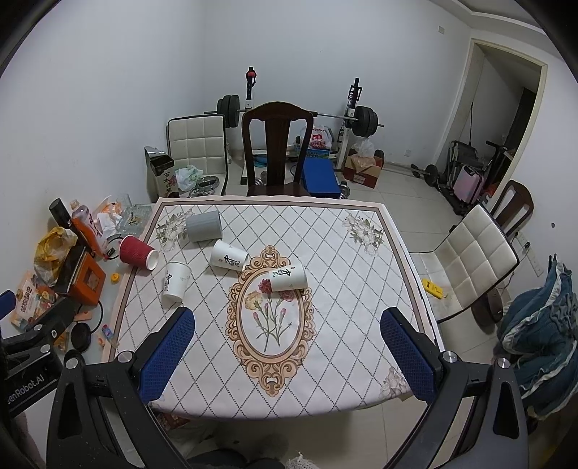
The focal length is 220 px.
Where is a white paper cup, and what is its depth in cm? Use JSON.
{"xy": [225, 256], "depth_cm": 56.1}
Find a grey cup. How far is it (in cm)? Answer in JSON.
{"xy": [203, 227], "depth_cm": 60.8}
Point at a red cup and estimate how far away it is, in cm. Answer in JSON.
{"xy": [137, 253], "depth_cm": 52.8}
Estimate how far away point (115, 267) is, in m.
0.562
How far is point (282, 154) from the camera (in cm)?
130.0
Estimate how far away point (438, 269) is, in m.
1.028
